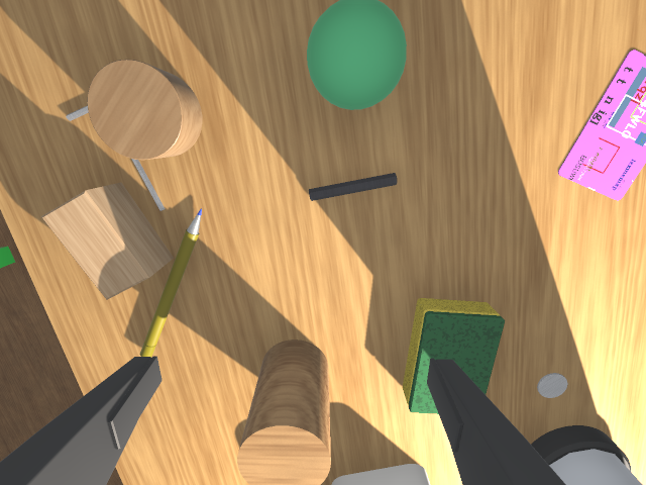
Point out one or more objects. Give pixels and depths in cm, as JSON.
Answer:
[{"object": "ball", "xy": [356, 54], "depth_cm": 16.9}, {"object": "block", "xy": [109, 237], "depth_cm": 21.4}, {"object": "pen", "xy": [172, 286], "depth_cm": 25.8}, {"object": "hex key", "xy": [136, 163], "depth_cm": 23.6}, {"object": "cylinder", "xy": [289, 418], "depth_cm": 20.4}, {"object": "sponge", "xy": [450, 338], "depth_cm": 25.0}]

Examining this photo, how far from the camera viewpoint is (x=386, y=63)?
17.4 centimetres

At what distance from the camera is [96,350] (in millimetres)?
286

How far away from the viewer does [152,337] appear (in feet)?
0.89

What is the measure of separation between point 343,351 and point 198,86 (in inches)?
9.01

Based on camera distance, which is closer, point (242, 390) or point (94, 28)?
point (94, 28)

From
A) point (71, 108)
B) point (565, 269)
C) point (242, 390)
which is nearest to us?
point (71, 108)

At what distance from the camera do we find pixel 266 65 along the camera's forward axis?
22.1 cm

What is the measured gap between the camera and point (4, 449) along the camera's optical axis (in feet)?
4.93

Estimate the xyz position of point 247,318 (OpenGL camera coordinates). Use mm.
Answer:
(-62, -63, -277)

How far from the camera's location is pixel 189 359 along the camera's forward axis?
289mm

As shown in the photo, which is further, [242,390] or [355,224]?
[242,390]

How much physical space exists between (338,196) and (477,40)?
0.439 feet

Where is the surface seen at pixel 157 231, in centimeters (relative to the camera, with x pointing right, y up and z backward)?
(-12.5, 0.8, -25.5)

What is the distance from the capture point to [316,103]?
0.748 ft

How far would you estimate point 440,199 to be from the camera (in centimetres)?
24.8

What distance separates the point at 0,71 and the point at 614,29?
39.9cm

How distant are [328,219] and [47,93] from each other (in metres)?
0.21
